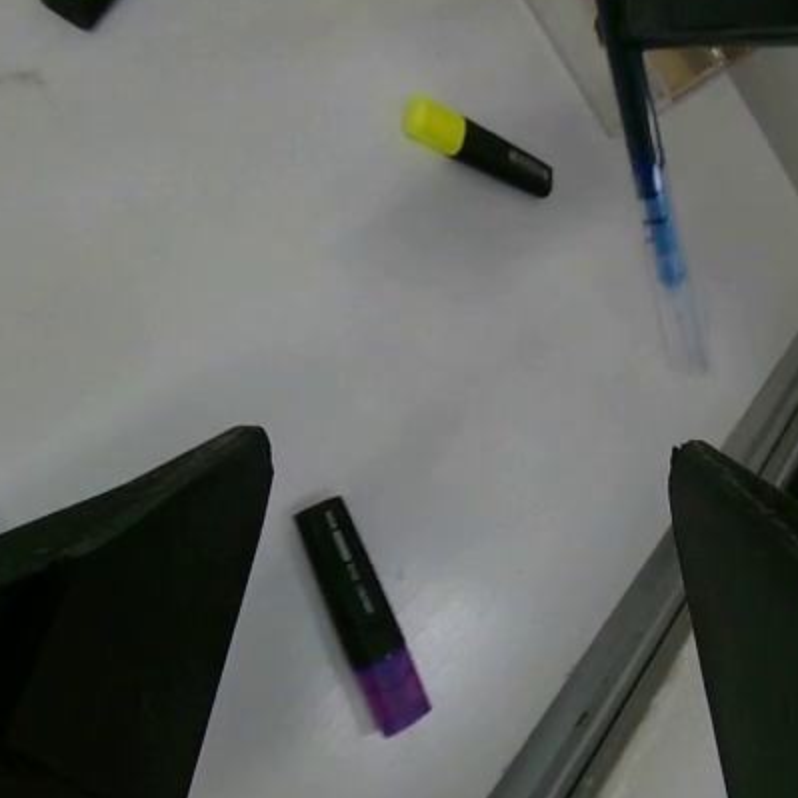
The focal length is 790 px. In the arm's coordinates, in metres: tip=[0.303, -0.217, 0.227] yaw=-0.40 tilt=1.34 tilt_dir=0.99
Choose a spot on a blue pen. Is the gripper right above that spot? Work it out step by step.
Blue pen: at (685, 335)
Spot straight below the gripper: (154, 571)
Gap right in the image ~ 0.332 m
Gap up in the image ~ 0.194 m
Image right, in the arm's axes = (cos(yaw), sin(yaw)) = (cos(-0.40), sin(-0.40)) = (0.921, -0.389)
Image up, in the arm's axes = (-sin(yaw), cos(yaw)) = (0.389, 0.921)
Move = gap right * image right + gap up * image up = 0.332 * (0.921, -0.389) + 0.194 * (0.389, 0.921) = (0.381, 0.050) m
Goal = tip + move = (0.303, -0.217) + (0.381, 0.050) = (0.684, -0.167) m
Length of the move = sqrt(0.381**2 + 0.050**2) = 0.384 m
Lined up (within 0.02 m)? 0.384 >= 0.02, so no
